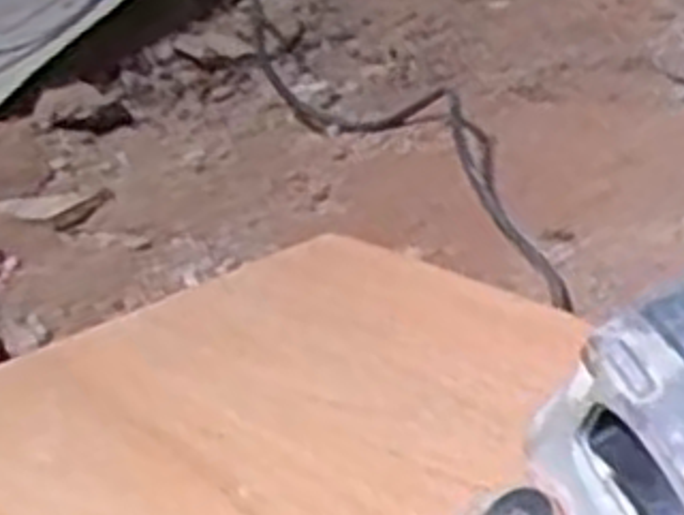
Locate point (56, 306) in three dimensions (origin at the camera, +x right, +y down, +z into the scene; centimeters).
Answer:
(-15.0, 2.6, 73.2)

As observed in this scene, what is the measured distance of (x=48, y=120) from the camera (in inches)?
35.96

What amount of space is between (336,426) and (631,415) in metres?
0.246

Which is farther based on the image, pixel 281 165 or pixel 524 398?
pixel 281 165

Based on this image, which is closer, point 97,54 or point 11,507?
point 11,507

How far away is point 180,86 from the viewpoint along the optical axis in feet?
3.278

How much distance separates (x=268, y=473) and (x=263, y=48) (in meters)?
0.615

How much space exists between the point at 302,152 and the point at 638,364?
2.025 feet

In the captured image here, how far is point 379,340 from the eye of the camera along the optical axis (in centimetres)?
53.7

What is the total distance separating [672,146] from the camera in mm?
764

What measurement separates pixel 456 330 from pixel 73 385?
14.8 cm

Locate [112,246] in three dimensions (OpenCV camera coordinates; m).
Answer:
(-0.128, -0.006, 0.773)

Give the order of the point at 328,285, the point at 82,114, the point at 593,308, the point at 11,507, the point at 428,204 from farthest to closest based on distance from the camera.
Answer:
the point at 82,114 > the point at 428,204 > the point at 593,308 > the point at 328,285 > the point at 11,507

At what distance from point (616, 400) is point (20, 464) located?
28.4cm

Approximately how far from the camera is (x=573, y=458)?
0.262m

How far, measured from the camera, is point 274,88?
98.5 cm

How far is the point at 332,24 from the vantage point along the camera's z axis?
106.7 centimetres

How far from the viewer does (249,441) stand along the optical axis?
0.482 metres

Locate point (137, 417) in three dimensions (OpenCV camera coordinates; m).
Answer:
(-0.073, 0.058, 0.502)

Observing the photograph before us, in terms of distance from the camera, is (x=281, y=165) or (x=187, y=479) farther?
(x=281, y=165)

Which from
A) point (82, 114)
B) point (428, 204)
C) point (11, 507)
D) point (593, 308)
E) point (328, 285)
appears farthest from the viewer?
point (82, 114)

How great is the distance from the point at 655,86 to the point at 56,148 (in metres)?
0.384

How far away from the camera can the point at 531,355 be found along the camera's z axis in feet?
1.689
